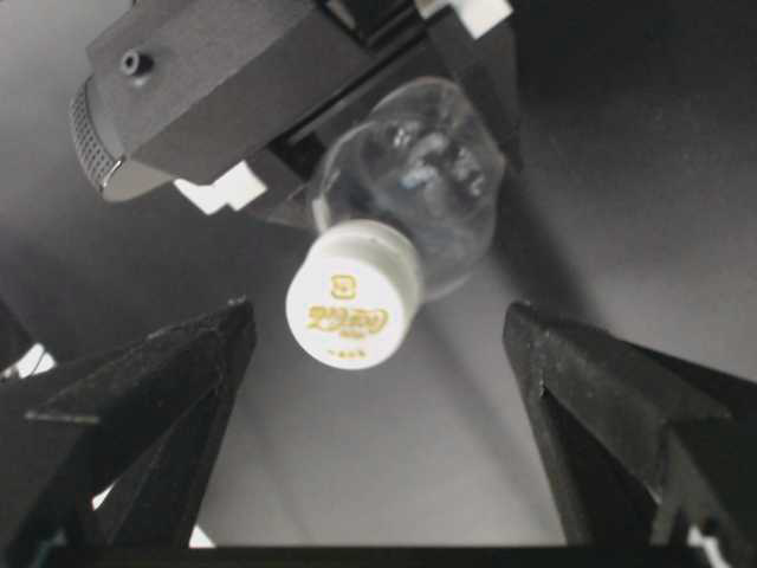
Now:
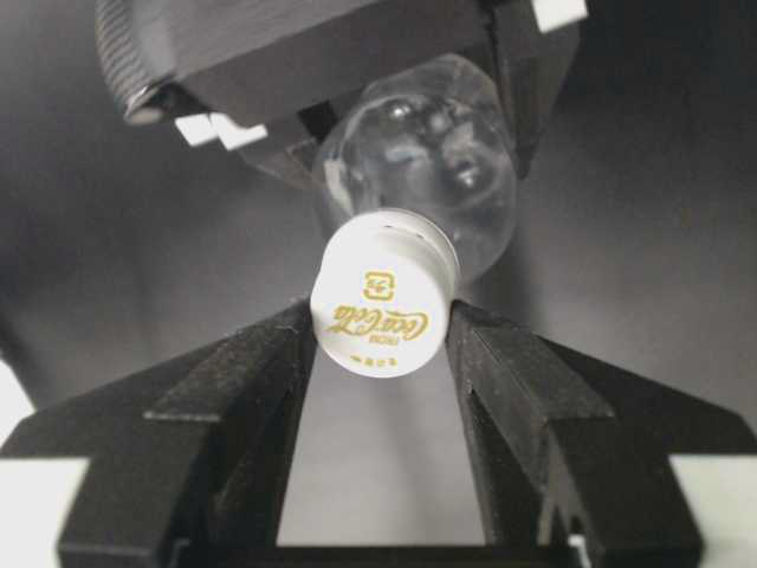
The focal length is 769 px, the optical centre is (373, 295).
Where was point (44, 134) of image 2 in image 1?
[112, 240]
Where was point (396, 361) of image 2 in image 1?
[365, 353]
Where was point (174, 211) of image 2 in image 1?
[233, 279]
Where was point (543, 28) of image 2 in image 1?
[477, 35]
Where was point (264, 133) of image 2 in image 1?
[264, 188]
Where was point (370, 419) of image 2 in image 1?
[455, 431]
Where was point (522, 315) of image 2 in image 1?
[567, 299]
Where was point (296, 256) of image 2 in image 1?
hidden
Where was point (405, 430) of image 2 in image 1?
[489, 434]
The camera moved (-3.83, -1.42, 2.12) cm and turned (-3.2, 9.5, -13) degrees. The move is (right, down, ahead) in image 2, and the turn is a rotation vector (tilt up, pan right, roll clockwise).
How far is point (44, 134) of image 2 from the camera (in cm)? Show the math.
In image 1: (112, 240)
Lens distortion: small
Corrected for the turn = (112, 240) rotated by (3.2, -9.5, 13) degrees = (-15, 114)
Disparity in x = -15 − 44 = -59 px
Pixels from centre = -15 − 373 = -388 px
Depth = (focal length × move right − pixels from centre × move ahead) / disparity = (769 × (-3.83) − (-388) × 2.12) / (-59) = (-2945.27 − (-822.56)) / (-59) = -2122.71 / (-59) = 36.0 cm
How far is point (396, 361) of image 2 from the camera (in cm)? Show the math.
In image 1: (365, 353)
Lens distortion: small
Corrected for the turn = (365, 353) rotated by (3.2, -9.5, 13) degrees = (229, 293)
Disparity in x = 229 − 396 = -167 px
Pixels from centre = 229 − 373 = -144 px
Depth = (focal length × move right − pixels from centre × move ahead) / disparity = (769 × (-3.83) − (-144) × 2.12) / (-167) = (-2945.27 − (-305.28)) / (-167) = -2639.99 / (-167) = 15.8 cm
